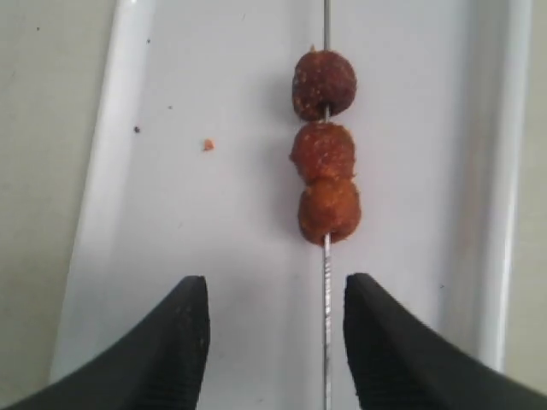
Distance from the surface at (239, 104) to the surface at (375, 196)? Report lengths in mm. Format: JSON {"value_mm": 76}
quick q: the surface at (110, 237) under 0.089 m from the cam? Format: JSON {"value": false}
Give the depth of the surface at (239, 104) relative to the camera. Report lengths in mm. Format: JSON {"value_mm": 193}
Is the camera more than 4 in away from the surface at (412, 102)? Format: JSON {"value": true}
